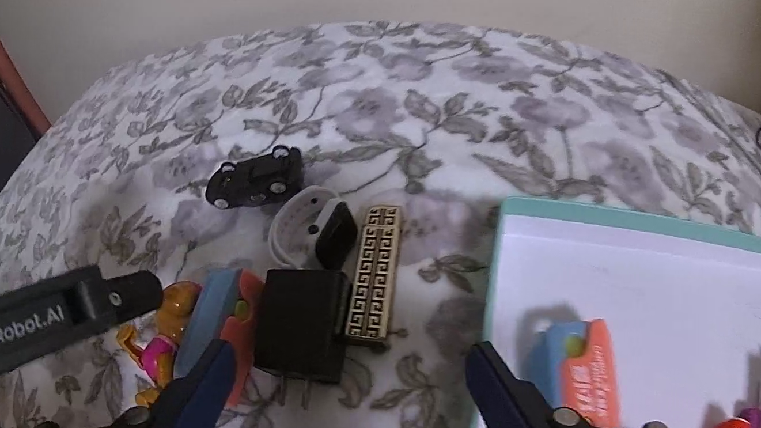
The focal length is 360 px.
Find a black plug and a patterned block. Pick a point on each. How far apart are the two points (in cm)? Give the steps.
Black plug: pixel (301, 334), depth: about 15.6 cm
Patterned block: pixel (374, 278), depth: about 17.7 cm
Offset across the image: about 4.2 cm
Depth offset = 17.7 - 15.6 = 2.1 cm
Distance = sqrt(offset across the image^2 + depth offset^2) = sqrt(4.2^2 + 2.1^2) = 4.7 cm
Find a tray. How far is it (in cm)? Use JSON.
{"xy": [624, 219], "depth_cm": 14.9}
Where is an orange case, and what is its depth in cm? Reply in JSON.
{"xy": [582, 371], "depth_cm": 12.0}
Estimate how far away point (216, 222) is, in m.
0.241
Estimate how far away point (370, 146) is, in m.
0.242
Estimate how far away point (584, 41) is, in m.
0.290
